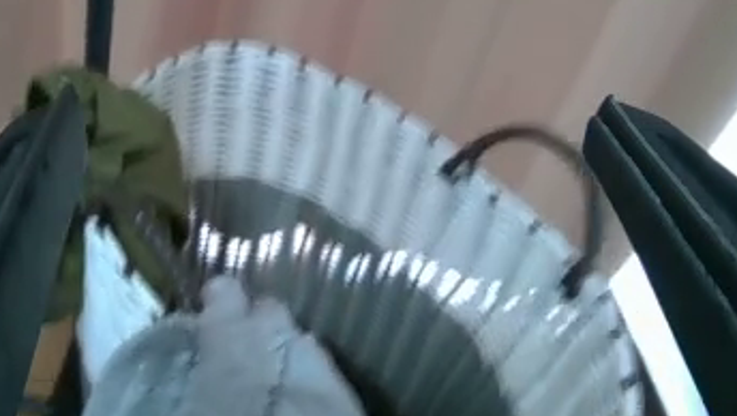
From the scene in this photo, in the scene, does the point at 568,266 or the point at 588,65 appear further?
the point at 588,65

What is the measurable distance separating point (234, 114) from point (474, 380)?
31.3 centimetres

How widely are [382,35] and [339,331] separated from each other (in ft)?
1.214

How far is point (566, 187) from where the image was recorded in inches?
39.35

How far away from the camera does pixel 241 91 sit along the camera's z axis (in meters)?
0.633

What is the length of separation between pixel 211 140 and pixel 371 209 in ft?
0.534

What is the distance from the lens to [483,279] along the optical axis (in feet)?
1.847

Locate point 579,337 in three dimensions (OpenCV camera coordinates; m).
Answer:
(0.137, 0.085, 0.484)

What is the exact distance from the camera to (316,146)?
649mm

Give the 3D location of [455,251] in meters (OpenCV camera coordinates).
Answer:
(0.069, 0.035, 0.584)

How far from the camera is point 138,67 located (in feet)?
2.716

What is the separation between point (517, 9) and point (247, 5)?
1.099ft

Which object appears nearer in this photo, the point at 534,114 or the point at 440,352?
the point at 440,352

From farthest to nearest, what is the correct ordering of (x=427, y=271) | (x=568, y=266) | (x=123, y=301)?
(x=427, y=271) → (x=568, y=266) → (x=123, y=301)

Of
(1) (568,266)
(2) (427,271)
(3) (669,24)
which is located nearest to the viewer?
(1) (568,266)

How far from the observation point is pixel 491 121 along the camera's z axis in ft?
3.215

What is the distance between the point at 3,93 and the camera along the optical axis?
819 millimetres

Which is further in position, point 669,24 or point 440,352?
point 669,24

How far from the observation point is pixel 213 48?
61.0 cm

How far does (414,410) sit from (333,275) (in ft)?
0.483

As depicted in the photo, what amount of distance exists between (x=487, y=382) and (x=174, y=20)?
20.83 inches

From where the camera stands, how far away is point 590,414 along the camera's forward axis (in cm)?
47.0

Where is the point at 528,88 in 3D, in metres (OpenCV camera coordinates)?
(0.208, -0.158, 0.937)
